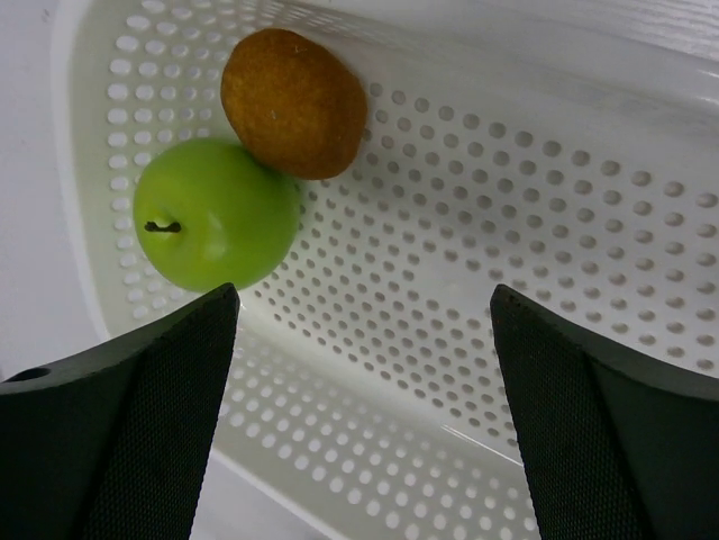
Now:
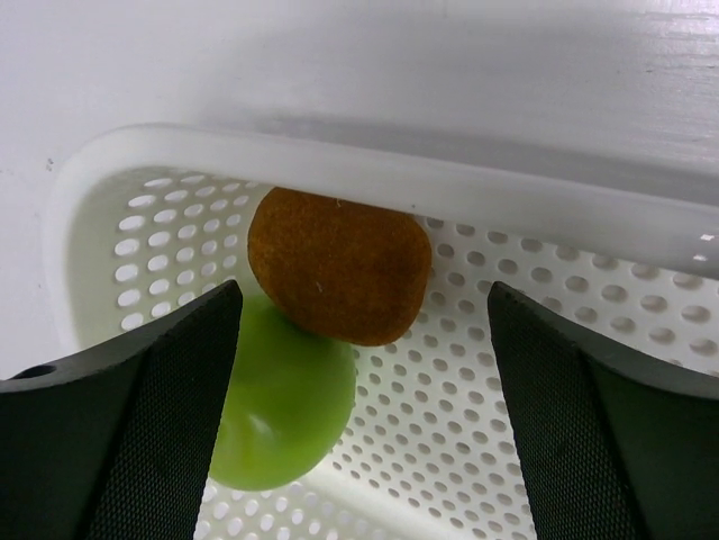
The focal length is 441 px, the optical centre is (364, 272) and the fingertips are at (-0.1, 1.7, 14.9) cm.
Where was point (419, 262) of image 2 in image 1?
[355, 108]
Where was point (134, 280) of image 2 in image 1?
[123, 102]
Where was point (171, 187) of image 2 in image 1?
[163, 15]
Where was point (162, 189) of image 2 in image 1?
[155, 15]
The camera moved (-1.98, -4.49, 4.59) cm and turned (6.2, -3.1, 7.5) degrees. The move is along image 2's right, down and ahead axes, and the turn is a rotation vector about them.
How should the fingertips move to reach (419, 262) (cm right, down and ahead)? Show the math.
Match in image 1: (355, 108)
Lens distortion: small
Corrected for the turn = (355, 108) rotated by (-6.2, 3.1, -7.5) degrees = (361, 161)
Shift in y = 161 - 262 = -101 px
Pixels from centre = 161 - 272 = -111 px
Depth = (focal length * move down - pixels from centre * move ahead) / shift = (441 * (-4.49) - (-111) * 4.59) / (-101) = (-1980.09 - (-509.49)) / (-101) = -1470.6 / (-101) = 14.6 cm
Right of the camera = (x - centre x) * depth / focal length = (419 - 364) * 14.6 / 441 = 1.8 cm
Down from the camera = (y - centre y) * depth / focal length = (262 - 272) * 14.6 / 441 = -0.3 cm
Offset = (right, down, depth) - fingertips = (1.8, -0.3, 14.6) - (-0.1, 1.7, 14.9) = (1.9, -2.0, -0.3) cm
Would closing now pinch that exact spot? maybe
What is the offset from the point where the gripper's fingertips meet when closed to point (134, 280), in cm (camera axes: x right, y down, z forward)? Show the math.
Match in image 1: (123, 102)
Lens distortion: small
Corrected for the turn = (123, 102) rotated by (-6.2, 3.1, -7.5) degrees = (144, 188)
Shift in y = 188 - 280 = -92 px
Pixels from centre = 188 - 272 = -84 px
Depth = (focal length * move down - pixels from centre * move ahead) / shift = (441 * (-4.49) - (-84) * 4.59) / (-92) = (-1980.09 - (-385.56)) / (-92) = -1594.53 / (-92) = 17.3 cm
Right of the camera = (x - centre x) * depth / focal length = (134 - 364) * 17.3 / 441 = -9.0 cm
Down from the camera = (y - centre y) * depth / focal length = (280 - 272) * 17.3 / 441 = 0.3 cm
Offset = (right, down, depth) - fingertips = (-9.0, 0.3, 17.3) - (-0.1, 1.7, 14.9) = (-8.9, -1.4, 2.4) cm
Would closing now pinch that exact spot? no
